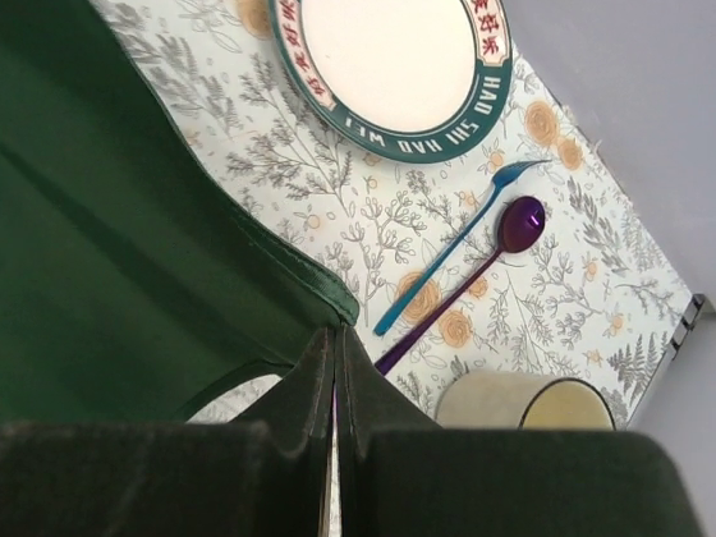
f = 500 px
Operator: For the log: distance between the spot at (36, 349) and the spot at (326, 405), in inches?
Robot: The spot at (36, 349) and the spot at (326, 405) sit about 9.3 inches from each other.
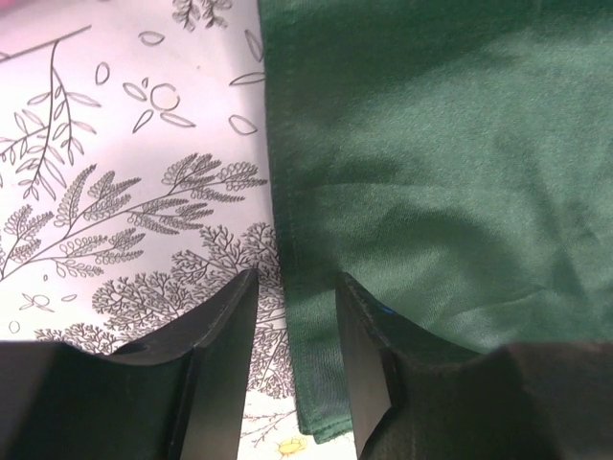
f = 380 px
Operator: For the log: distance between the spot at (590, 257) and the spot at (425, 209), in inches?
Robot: The spot at (590, 257) and the spot at (425, 209) sit about 3.4 inches from each other.
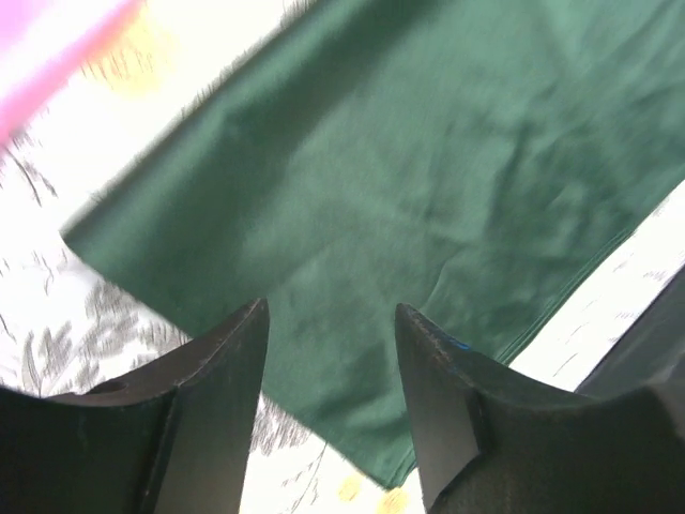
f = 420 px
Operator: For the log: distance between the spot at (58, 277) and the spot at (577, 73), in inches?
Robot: The spot at (58, 277) and the spot at (577, 73) sit about 11.3 inches from each other.
